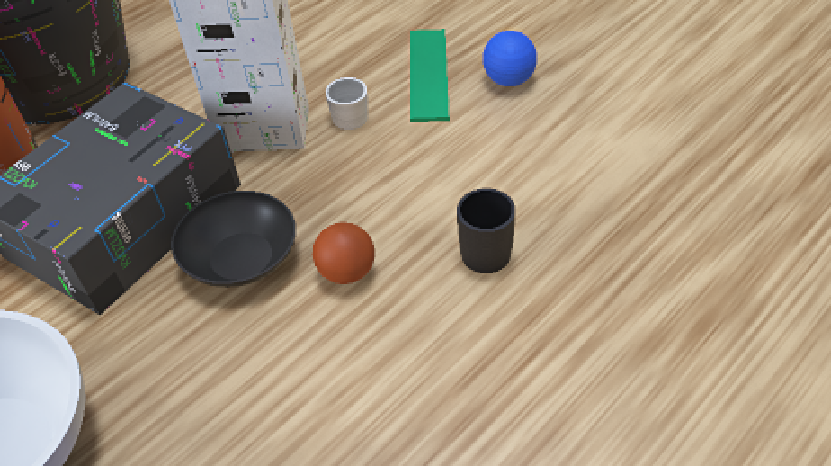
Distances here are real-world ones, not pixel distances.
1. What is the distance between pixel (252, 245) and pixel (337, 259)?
8.0 cm
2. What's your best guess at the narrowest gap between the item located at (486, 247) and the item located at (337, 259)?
5.5 cm
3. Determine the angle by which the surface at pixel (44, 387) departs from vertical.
45°
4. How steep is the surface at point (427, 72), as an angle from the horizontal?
0°
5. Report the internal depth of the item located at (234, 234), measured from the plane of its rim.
2.1 cm
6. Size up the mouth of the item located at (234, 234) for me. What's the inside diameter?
7.7 cm
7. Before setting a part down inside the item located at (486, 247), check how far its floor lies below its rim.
3.8 cm
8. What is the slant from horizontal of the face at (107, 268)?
90°
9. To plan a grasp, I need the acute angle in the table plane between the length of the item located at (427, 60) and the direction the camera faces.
4°
